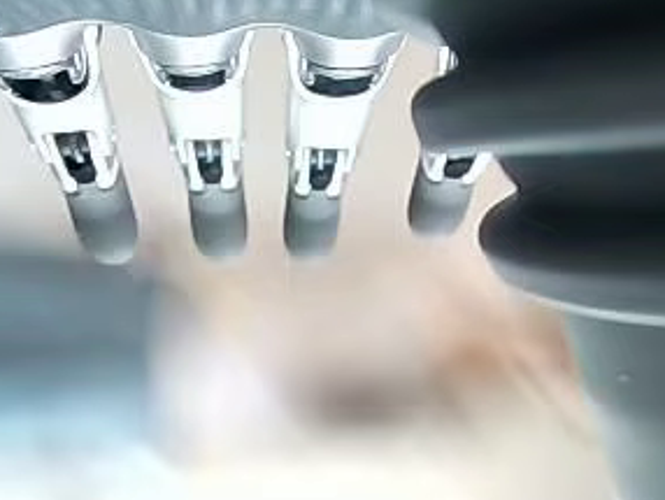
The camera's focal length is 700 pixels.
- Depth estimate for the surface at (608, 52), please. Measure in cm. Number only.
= 6.2
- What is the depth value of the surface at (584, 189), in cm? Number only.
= 7.4
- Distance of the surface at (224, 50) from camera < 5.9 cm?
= Nope.
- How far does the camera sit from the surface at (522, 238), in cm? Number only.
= 7.9
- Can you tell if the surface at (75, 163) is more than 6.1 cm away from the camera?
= Yep.
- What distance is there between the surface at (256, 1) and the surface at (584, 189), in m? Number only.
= 0.043
